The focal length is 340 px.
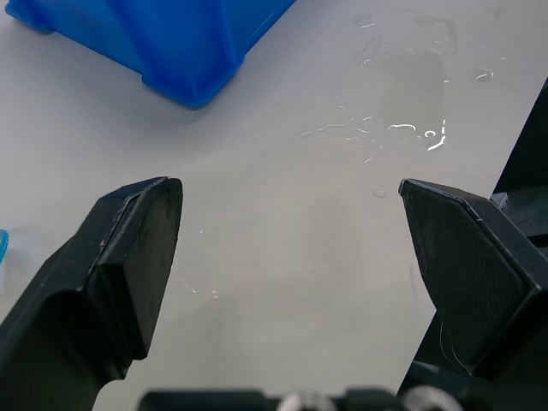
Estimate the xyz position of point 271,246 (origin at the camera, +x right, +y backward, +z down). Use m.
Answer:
(-0.001, -0.147, 0.018)

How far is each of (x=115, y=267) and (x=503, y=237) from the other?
70 mm

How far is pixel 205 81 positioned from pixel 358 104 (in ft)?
0.291

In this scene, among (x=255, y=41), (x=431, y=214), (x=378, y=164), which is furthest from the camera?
(x=255, y=41)

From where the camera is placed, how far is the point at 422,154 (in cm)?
17.0

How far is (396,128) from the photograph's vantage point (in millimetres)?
180

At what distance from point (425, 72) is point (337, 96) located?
0.056 m

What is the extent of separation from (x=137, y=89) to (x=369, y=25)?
0.523ft

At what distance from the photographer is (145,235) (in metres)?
0.068

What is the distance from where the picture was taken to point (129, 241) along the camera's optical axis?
0.062 meters

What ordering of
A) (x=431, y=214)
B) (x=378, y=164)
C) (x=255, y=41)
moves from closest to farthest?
(x=431, y=214)
(x=378, y=164)
(x=255, y=41)

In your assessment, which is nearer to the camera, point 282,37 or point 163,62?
point 163,62

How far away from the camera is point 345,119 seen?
7.28 inches

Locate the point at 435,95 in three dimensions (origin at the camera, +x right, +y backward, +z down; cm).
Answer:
(9.4, -19.0, -6.2)

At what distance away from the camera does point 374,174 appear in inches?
6.52

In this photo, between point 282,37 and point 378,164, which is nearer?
point 378,164

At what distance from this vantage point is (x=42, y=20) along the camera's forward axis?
245 mm

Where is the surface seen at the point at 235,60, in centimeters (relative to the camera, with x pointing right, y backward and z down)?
(-2.2, -19.4, -8.3)

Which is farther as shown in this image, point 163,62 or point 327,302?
point 163,62

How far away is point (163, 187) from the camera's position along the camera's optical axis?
0.084m

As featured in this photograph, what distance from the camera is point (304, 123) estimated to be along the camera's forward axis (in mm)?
186

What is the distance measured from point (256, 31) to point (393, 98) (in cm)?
9.6

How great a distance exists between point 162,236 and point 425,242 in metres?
0.066
